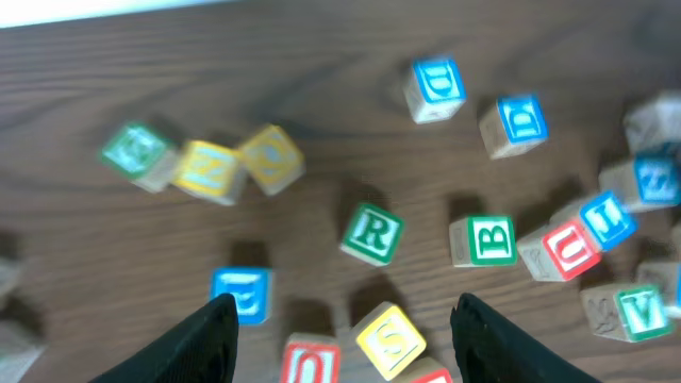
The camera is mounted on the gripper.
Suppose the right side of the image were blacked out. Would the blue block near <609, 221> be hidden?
Yes.
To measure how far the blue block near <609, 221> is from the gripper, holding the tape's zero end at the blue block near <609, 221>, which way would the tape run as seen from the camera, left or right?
Left.
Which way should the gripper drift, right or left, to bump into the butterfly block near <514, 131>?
Right.
